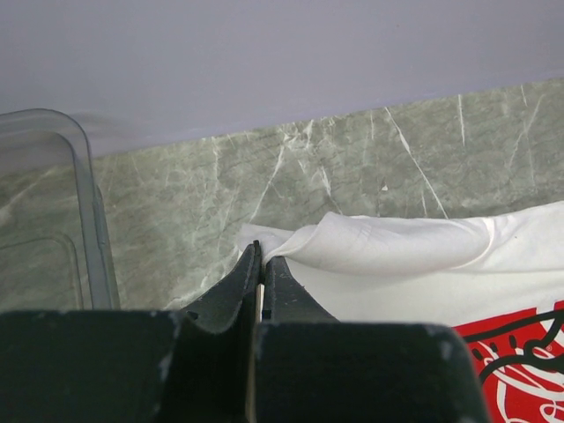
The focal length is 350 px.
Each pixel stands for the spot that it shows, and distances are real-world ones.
(1) How far off is the point at <457, 172> from the point at <327, 376>?
Solution: around 38.4 cm
(2) What depth does the camera see the point at <488, 170> at?
Solution: around 36.5 cm
(3) Work out how far the point at <327, 376> is from the camera's viewpoint.
Solution: around 3.0 cm
(4) distance from the point at <15, 266> to the point at <230, 361>?
Solution: around 34.4 cm
(5) What is the depth value of the point at <189, 90>?
Solution: around 30.2 cm
(6) how far away is the point at <230, 361> from the camera in this shot
Solution: around 5.2 cm
(7) The point at <15, 266> — depth?
Solution: around 30.6 cm
